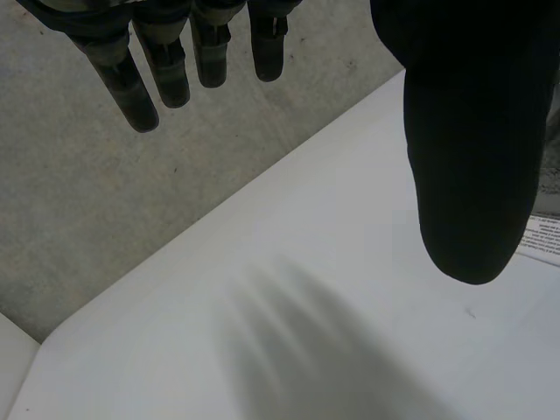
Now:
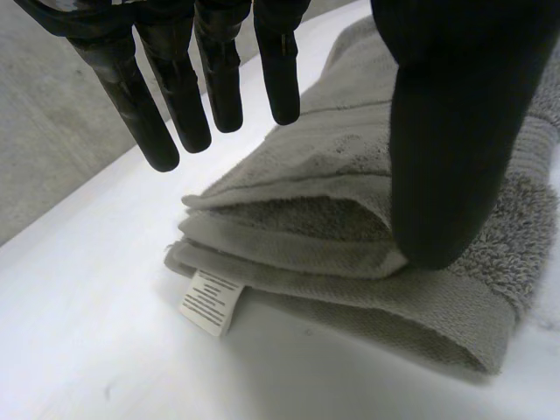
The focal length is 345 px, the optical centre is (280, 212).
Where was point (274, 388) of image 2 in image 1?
out of view
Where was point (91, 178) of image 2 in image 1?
[290, 152]
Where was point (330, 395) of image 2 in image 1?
out of view
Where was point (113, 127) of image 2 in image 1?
[311, 107]
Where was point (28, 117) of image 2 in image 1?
[251, 95]
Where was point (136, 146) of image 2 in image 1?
[330, 125]
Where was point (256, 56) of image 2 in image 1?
hidden
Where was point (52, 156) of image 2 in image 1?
[264, 130]
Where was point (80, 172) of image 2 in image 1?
[281, 146]
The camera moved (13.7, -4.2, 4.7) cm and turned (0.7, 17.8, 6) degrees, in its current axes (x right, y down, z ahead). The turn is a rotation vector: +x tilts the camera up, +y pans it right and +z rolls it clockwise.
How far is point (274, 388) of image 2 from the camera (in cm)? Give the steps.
In image 1: out of view, so can't triangulate
Depth: about 13.7 cm
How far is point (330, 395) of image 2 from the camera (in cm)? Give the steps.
In image 1: out of view, so can't triangulate
Depth: about 12.7 cm
